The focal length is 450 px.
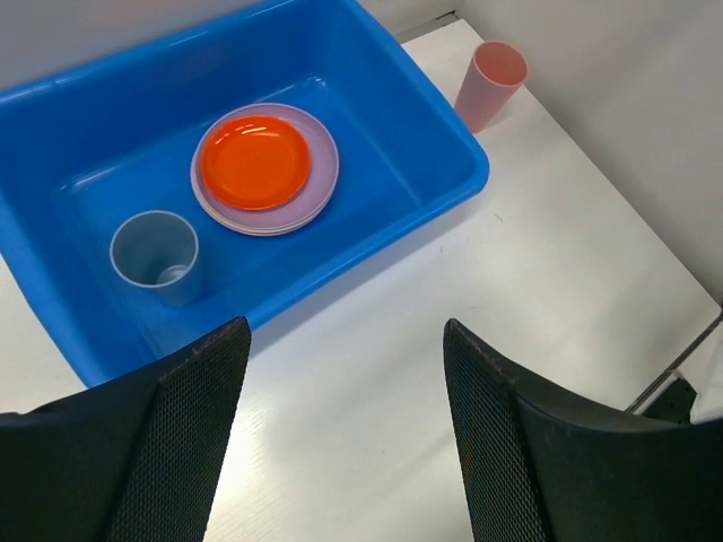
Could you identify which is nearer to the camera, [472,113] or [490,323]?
[490,323]

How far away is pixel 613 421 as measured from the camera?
6.6 cm

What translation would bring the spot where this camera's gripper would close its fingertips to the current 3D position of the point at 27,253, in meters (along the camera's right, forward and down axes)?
(-0.318, 0.277, -0.038)

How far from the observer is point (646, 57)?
65.0 cm

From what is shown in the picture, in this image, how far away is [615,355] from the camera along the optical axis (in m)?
0.663

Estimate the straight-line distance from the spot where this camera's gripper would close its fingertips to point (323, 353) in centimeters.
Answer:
44.9

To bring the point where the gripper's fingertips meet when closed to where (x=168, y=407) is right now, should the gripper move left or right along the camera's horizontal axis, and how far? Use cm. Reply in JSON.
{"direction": "left", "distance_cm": 3.2}

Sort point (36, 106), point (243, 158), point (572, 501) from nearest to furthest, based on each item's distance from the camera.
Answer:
point (572, 501)
point (36, 106)
point (243, 158)

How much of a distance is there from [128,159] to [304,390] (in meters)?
0.407

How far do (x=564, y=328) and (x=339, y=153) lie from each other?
0.435 metres

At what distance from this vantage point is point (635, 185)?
29.94 inches

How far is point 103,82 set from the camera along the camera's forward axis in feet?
1.704

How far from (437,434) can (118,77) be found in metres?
0.595

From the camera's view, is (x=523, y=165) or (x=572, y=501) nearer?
(x=572, y=501)

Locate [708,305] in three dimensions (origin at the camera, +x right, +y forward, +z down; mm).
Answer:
(573, 723, 50)

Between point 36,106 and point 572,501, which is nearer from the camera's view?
point 572,501

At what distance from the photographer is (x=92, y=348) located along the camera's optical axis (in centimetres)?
41.8

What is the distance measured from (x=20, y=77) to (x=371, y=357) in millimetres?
520

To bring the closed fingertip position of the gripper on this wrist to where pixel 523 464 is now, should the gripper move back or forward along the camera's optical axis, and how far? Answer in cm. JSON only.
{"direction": "back", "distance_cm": 7.6}

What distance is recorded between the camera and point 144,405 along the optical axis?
7.8 centimetres

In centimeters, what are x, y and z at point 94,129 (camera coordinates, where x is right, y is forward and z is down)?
(-34.0, 55.9, -18.6)

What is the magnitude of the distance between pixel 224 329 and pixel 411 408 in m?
0.490

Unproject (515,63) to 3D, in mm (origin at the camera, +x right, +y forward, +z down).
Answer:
(235, 671, -322)

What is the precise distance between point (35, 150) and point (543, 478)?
2.130 ft

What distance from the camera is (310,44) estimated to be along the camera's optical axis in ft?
2.203

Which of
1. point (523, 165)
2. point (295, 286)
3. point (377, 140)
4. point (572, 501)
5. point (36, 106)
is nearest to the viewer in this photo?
point (572, 501)

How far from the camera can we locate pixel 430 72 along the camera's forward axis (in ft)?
2.602
